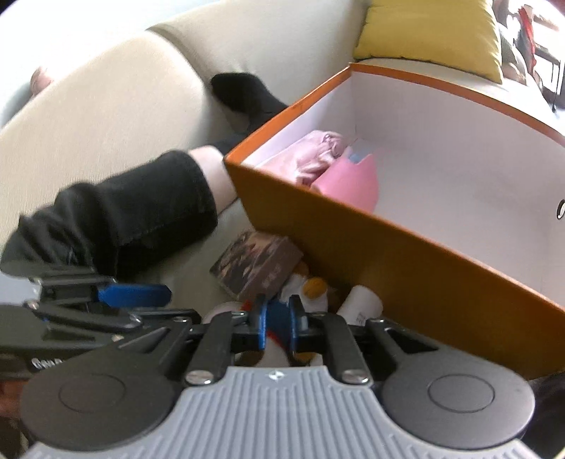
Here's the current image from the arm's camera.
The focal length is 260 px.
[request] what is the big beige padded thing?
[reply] it looks like a sofa.
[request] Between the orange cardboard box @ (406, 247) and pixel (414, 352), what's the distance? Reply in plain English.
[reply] I'd say 2.9 inches.
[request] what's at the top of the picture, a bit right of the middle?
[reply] a yellow cushion
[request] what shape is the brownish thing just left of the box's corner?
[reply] it's roughly rectangular, like a small block.
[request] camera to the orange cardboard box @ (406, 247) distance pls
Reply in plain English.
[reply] It's roughly 5.1 inches from the lens.
